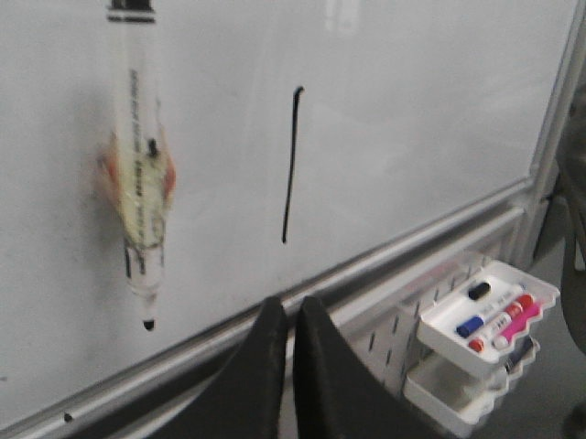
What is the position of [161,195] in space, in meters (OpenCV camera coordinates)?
(-0.052, -0.002, 0.177)

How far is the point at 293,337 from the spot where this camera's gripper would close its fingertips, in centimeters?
15.0

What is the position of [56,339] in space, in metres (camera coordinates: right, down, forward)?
(-0.099, 0.058, 0.191)

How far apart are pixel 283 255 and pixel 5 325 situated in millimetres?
148

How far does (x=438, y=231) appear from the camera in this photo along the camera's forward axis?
419mm

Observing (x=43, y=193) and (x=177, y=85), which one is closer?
(x=43, y=193)

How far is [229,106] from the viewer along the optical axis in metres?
0.215

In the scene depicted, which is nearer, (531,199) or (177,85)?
(177,85)

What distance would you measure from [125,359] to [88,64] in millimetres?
138

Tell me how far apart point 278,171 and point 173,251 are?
0.073 m

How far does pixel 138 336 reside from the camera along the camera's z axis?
0.221 metres

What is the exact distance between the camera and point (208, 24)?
0.195 metres

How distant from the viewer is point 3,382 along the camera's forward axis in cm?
18.1

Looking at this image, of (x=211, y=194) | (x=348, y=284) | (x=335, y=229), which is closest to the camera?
(x=211, y=194)

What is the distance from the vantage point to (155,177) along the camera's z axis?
171 millimetres

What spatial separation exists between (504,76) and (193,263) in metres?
0.346

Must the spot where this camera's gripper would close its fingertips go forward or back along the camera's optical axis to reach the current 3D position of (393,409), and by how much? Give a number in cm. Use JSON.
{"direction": "back", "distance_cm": 4.8}

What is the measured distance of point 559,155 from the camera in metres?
0.638

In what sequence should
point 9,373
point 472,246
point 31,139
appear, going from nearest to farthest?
point 31,139 < point 9,373 < point 472,246

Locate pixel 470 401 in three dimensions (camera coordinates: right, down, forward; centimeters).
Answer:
(19.8, 22.4, 51.2)

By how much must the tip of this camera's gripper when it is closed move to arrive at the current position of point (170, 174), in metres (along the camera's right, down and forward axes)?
(-0.051, -0.044, 0.074)

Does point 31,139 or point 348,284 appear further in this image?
point 348,284

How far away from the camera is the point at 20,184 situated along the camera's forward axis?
0.162 metres

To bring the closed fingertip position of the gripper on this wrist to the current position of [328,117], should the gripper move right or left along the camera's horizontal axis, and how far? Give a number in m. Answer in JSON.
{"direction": "right", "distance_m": 0.021}

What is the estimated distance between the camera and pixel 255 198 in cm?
24.6

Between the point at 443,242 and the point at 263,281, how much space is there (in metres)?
0.263

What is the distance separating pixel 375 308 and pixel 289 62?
0.236 metres
